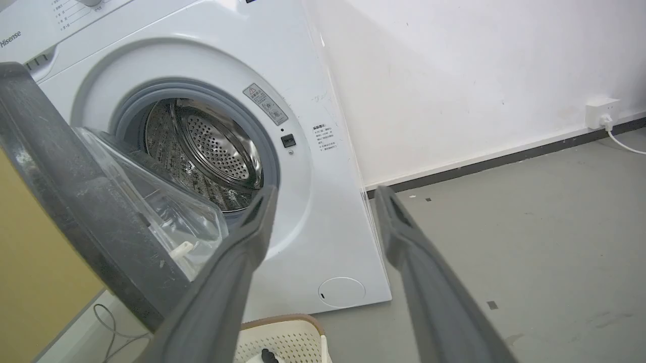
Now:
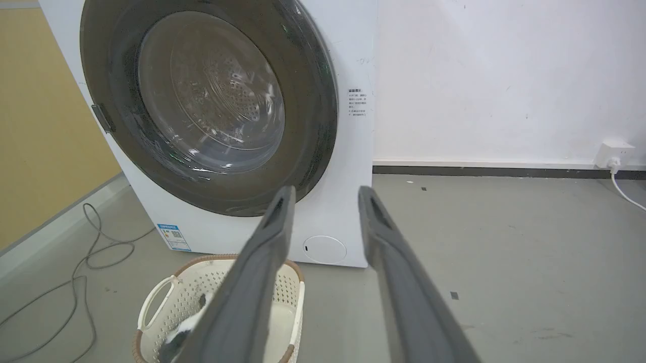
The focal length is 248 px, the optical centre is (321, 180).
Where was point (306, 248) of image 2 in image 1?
[322, 295]
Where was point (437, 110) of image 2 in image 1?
[414, 121]
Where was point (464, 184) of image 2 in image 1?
[466, 184]
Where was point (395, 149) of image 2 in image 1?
[388, 169]
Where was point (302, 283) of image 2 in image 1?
[323, 337]
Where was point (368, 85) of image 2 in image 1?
[329, 119]
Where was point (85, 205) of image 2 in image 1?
[95, 307]
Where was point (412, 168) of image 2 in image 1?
[410, 182]
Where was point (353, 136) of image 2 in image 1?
[331, 170]
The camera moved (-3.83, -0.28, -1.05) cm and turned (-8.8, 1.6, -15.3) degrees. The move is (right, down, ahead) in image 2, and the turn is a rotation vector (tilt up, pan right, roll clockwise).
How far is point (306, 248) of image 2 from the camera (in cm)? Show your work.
Same point in image 1: (322, 295)
Lens distortion: small
Corrected for the turn = (322, 295) rotated by (8.8, -1.6, 15.3) degrees = (291, 248)
Shift in x = 291 − 306 = -15 px
Pixels from centre = 291 − 321 = -30 px
Depth = (focal length × move right − pixels from centre × move ahead) ÷ shift = (248 × (-3.83) − (-30) × (-1.05)) ÷ (-15) = (-949.84 − 31.5) ÷ (-15) = -981.34 ÷ (-15) = 65.4 cm
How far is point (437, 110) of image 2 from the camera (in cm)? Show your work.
Same point in image 1: (414, 121)
Lens distortion: small
Corrected for the turn = (414, 121) rotated by (8.8, -1.6, 15.3) degrees = (428, 107)
Shift in x = 428 − 437 = -9 px, too small to triangulate
Depth ≈ 89.3 cm
